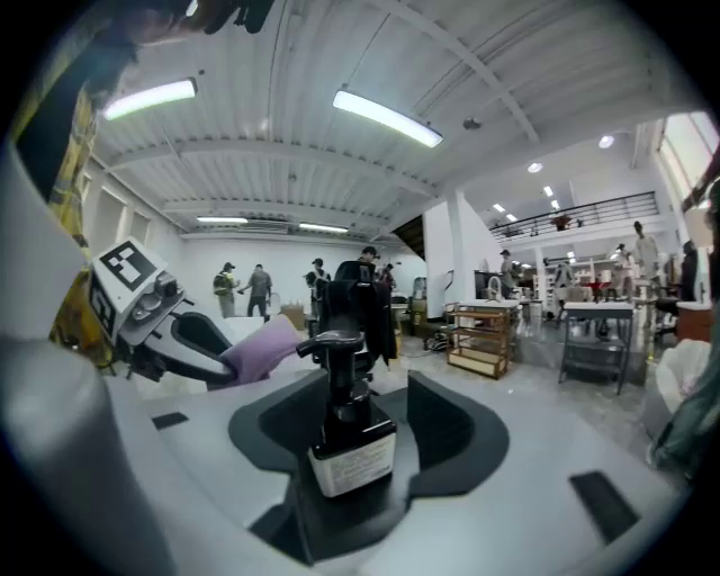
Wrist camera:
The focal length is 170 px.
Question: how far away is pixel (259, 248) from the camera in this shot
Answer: 433.7 cm

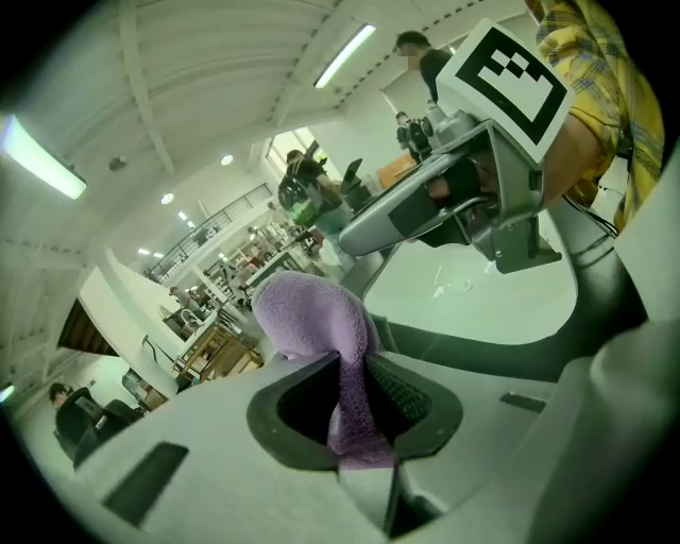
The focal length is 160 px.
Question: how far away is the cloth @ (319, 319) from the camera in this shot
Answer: 10.7 cm

